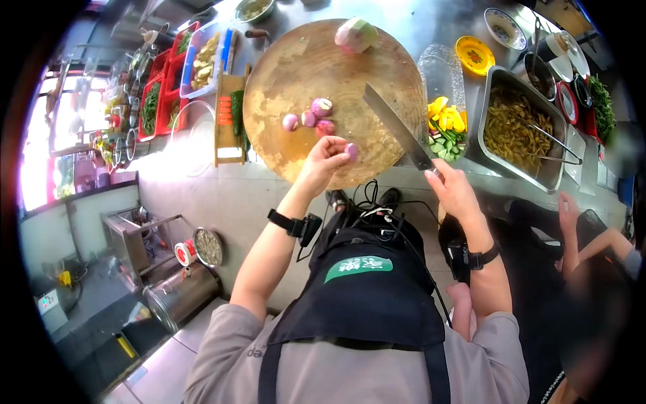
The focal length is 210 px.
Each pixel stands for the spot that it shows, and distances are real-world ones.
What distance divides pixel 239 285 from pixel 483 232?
0.45m

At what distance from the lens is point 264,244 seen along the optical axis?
0.35 metres

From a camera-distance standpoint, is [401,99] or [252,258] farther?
[401,99]

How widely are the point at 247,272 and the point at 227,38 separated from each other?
73.1cm

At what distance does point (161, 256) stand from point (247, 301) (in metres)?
2.57

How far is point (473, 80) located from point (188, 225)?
96.94 inches

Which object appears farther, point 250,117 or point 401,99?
point 250,117

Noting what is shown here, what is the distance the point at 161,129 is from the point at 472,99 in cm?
118.1

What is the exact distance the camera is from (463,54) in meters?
0.41

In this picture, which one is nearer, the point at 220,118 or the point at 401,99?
the point at 401,99

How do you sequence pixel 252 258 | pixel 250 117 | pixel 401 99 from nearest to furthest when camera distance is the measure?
pixel 252 258 < pixel 401 99 < pixel 250 117

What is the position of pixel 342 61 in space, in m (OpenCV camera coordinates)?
(0.018, -0.349, 0.430)

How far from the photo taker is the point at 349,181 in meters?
0.49

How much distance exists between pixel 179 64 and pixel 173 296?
1.77 metres

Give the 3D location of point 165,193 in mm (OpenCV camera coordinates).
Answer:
(-1966, -95, 1810)

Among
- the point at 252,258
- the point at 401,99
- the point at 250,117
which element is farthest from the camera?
the point at 250,117

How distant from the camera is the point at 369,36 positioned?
0.34 meters

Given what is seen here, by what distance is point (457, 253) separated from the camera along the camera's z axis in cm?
35.5

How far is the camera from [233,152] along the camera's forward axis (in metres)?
0.58

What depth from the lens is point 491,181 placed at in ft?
4.06

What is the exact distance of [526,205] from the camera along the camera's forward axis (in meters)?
1.17

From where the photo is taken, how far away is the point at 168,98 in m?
0.62

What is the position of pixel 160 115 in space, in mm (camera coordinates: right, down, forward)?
(-778, -382, 611)
